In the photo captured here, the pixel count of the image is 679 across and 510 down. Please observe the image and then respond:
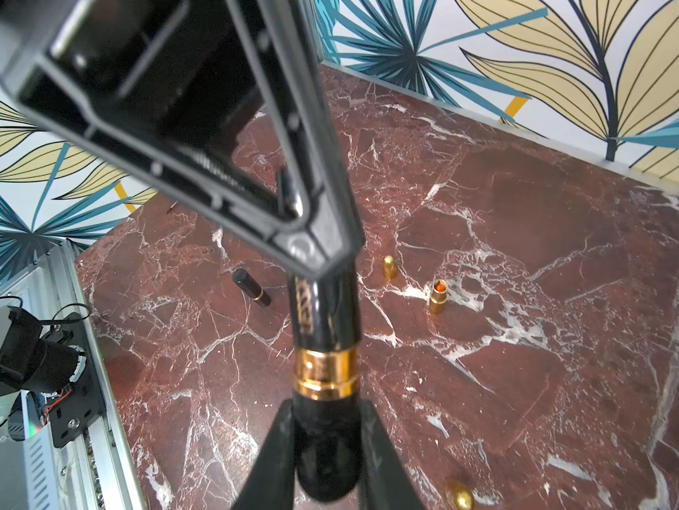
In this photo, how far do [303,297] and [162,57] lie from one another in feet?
0.207

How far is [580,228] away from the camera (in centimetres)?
38.6

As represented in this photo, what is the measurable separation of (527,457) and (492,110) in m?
0.492

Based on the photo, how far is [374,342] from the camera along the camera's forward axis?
1.205ft

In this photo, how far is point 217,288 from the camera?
0.455 m

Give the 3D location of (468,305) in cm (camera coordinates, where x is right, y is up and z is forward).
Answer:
(15.9, -5.8, 36.7)

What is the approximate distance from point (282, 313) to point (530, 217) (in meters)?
0.366

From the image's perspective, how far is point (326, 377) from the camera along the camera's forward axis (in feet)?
0.255

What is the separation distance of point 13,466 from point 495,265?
706 mm

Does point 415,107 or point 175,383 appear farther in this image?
point 415,107

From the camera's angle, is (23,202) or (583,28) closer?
(583,28)

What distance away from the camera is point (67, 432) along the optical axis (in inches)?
14.93

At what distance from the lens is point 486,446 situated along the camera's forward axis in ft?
0.976

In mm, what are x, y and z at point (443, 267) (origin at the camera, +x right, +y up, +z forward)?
(140, -15, 397)

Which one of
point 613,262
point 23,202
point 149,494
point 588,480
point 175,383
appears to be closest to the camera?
point 588,480

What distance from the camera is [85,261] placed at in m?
0.553

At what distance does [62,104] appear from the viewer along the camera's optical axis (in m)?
0.060

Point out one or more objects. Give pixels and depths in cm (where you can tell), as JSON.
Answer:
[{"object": "black lipstick", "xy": [323, 327], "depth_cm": 7.8}, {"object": "gold band", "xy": [325, 375]}]
